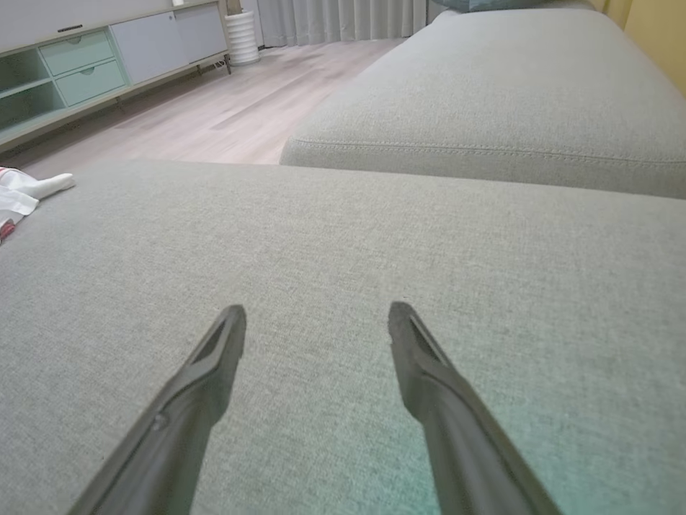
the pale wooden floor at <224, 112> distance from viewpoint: 200.2 cm
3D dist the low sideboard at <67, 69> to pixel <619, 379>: 251.8 cm
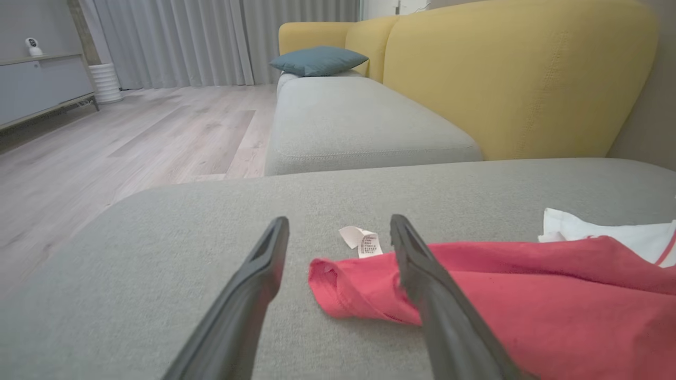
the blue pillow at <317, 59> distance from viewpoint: 157.5 cm
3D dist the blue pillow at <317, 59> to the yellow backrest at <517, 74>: 126.3 cm
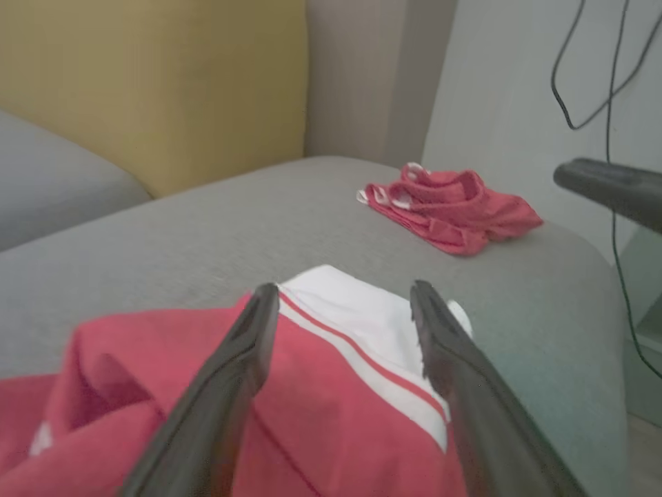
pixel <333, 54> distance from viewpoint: 65.8 cm
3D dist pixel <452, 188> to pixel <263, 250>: 20.4 cm
